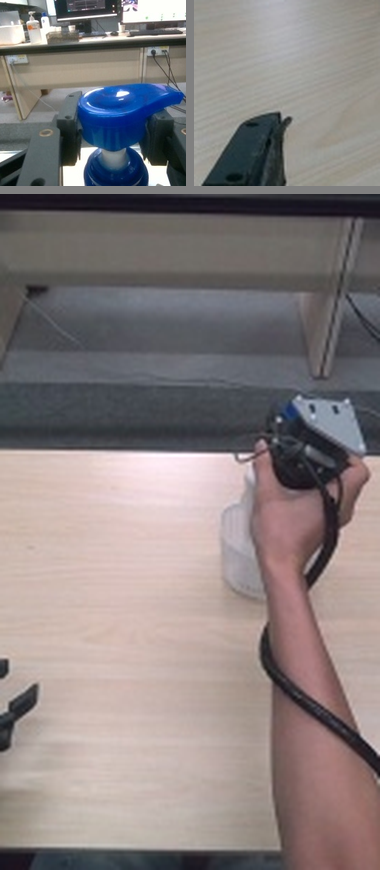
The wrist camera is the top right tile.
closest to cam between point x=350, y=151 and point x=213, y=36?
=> point x=350, y=151
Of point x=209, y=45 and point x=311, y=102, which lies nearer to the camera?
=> point x=311, y=102
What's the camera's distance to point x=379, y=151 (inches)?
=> 8.9
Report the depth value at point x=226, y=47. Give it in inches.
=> 14.2
